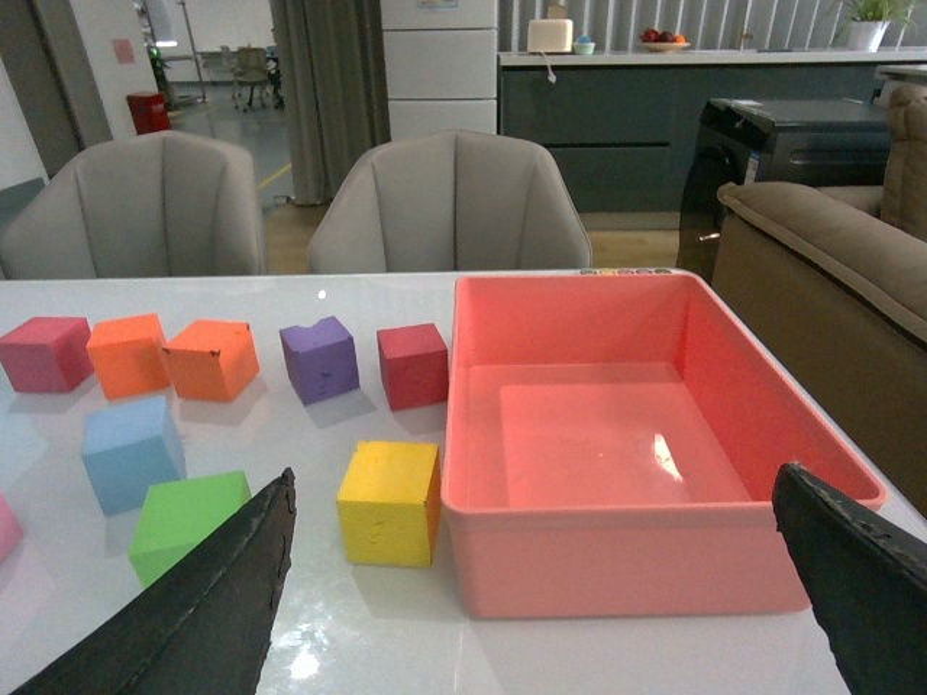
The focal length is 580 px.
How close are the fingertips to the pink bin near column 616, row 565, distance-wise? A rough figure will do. 26 centimetres
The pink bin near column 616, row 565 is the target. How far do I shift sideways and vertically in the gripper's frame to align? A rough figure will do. 8 centimetres to the right, 20 centimetres down
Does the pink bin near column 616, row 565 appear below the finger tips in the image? yes
